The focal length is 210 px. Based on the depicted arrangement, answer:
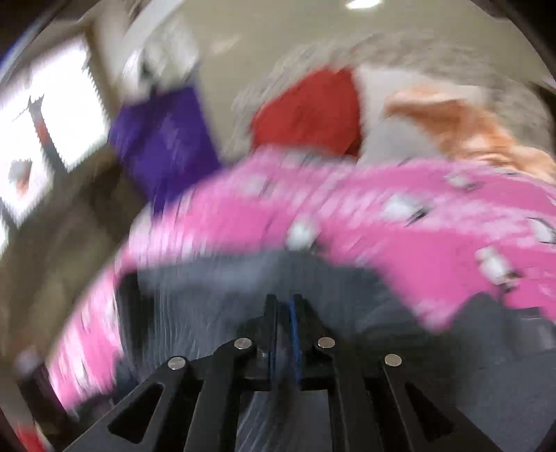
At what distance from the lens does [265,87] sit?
2.237ft

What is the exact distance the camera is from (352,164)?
0.33 meters

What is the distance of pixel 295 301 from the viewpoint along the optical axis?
0.11m

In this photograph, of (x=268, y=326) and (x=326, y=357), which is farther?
(x=268, y=326)

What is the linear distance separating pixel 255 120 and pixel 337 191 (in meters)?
0.56

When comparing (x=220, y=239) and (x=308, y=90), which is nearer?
(x=220, y=239)

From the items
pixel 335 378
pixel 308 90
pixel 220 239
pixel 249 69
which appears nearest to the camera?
pixel 335 378

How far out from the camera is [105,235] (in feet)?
5.31

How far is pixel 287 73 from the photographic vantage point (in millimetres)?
605

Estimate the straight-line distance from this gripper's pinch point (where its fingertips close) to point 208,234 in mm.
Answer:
139

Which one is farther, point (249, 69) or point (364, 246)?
point (249, 69)

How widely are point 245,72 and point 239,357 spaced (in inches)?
42.45

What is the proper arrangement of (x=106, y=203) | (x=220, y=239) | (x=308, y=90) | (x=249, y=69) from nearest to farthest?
(x=220, y=239) < (x=308, y=90) < (x=249, y=69) < (x=106, y=203)

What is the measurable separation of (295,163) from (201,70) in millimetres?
1256

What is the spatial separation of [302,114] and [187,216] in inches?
18.79

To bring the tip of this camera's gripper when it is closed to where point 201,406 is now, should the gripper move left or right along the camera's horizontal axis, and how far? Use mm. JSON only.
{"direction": "left", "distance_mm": 24}

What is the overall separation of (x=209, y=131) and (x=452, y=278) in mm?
571

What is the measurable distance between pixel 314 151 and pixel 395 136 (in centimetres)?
22.4

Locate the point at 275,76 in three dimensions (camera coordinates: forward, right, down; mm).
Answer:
(645, -17, -662)

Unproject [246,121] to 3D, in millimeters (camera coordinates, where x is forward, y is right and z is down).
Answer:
(776, -136, -518)

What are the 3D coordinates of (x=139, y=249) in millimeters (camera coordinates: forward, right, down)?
(303, -234, 5)

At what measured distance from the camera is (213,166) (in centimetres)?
51.6

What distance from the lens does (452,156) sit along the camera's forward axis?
0.33m

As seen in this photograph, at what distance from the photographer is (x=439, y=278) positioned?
0.13 metres

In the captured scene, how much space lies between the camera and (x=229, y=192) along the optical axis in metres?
0.27

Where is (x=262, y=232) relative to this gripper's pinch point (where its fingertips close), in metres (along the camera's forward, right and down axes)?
(0.088, -0.018, -0.051)

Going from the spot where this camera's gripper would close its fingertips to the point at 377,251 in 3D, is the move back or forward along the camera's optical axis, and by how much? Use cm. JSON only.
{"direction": "forward", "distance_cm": 4.3}
